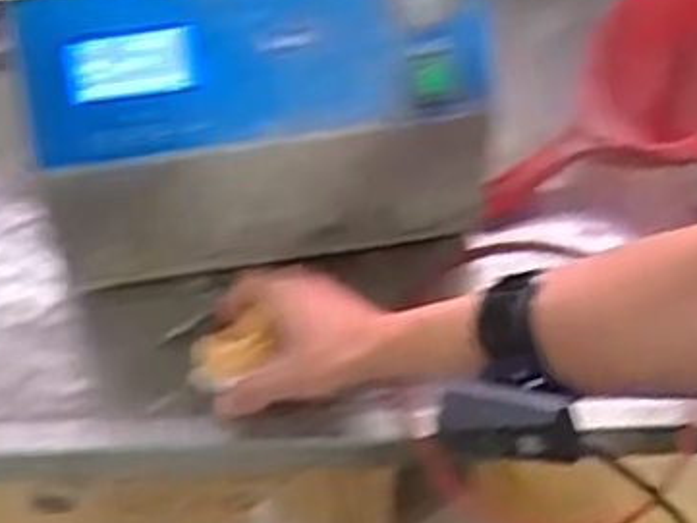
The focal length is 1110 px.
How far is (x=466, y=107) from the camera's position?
28.85 inches

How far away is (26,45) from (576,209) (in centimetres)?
42.6

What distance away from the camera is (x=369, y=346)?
631mm

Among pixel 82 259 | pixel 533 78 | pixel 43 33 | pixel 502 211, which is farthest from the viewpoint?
pixel 533 78

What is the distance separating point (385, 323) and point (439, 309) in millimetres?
33

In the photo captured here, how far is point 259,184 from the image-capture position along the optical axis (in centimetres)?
74.5

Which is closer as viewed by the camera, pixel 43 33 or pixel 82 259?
pixel 43 33

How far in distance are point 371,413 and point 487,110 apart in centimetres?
21.3

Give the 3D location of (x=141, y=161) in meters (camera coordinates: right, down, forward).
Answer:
(-0.134, -0.065, 0.711)

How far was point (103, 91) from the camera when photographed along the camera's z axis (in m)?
0.698

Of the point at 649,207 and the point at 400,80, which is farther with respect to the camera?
the point at 649,207

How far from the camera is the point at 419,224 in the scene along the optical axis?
2.656 ft

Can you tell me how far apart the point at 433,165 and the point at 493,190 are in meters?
0.100

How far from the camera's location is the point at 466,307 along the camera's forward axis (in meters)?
0.612

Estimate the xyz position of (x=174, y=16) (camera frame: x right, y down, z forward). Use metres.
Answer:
(-0.110, -0.156, 0.688)

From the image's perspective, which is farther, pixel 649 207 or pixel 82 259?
pixel 649 207

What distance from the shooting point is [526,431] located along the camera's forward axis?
549mm

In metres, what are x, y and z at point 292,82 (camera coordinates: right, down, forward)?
(-0.036, -0.116, 0.708)

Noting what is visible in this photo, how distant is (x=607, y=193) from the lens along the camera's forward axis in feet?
2.824

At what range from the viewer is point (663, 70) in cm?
90.0

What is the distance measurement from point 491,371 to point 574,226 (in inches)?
11.93

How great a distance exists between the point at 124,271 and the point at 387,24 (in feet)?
0.836

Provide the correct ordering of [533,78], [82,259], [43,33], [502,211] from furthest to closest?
[533,78] → [502,211] → [82,259] → [43,33]
